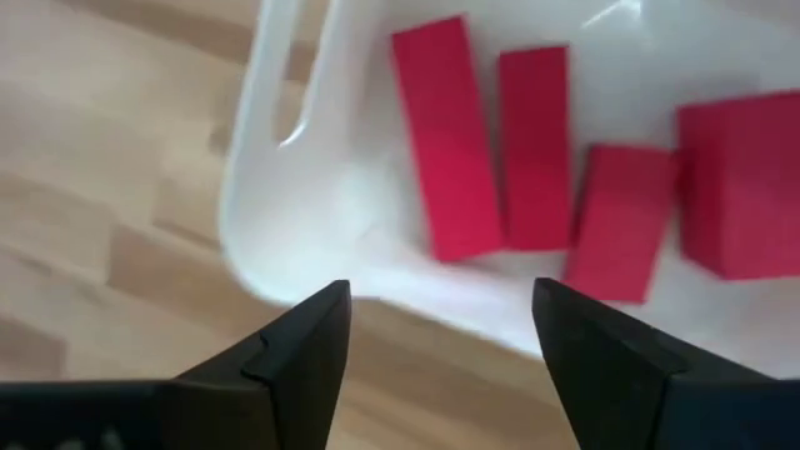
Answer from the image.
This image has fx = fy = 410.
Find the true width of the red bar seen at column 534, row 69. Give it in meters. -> approx. 0.025 m
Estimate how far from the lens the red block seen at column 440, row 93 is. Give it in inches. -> approx. 6.0 in
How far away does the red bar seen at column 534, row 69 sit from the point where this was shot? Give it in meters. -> approx. 0.149 m
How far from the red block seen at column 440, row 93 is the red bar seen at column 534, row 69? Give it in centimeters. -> approx. 3.5 cm
